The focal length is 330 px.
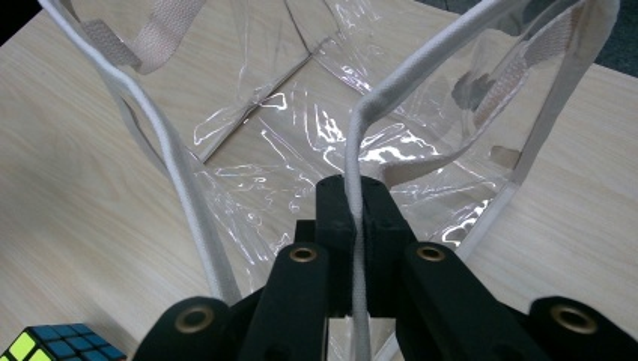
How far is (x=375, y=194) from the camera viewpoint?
0.094 meters

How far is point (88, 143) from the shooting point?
0.354 m

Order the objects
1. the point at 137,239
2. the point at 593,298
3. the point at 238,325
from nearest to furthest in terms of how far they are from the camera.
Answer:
the point at 238,325
the point at 593,298
the point at 137,239

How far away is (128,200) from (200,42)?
0.199 m

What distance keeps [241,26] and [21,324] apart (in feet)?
1.214

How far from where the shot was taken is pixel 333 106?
333mm

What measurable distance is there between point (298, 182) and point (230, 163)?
72mm

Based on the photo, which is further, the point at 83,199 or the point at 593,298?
the point at 83,199

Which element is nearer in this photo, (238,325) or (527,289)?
(238,325)

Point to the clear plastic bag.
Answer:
(301,128)

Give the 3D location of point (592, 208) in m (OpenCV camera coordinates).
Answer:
(0.228, 0.023, 0.270)

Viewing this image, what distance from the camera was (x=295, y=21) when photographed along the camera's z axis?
0.378m

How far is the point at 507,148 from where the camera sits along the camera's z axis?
296 millimetres

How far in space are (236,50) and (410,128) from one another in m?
0.215

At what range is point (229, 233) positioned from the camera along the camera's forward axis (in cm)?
29.9

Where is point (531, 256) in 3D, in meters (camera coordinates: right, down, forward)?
(0.172, 0.062, 0.262)

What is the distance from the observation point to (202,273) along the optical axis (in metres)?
0.289

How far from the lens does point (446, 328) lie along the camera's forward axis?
0.169 feet
